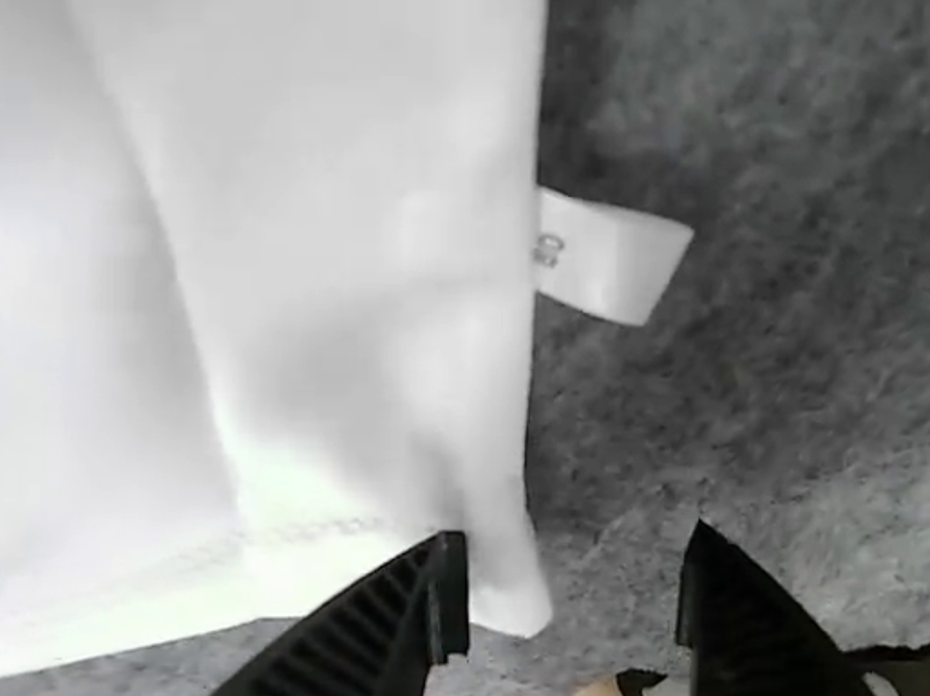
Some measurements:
required jaw opening for the small white label ... 1.9 centimetres
the white shirt camera distance ... 10.4 centimetres
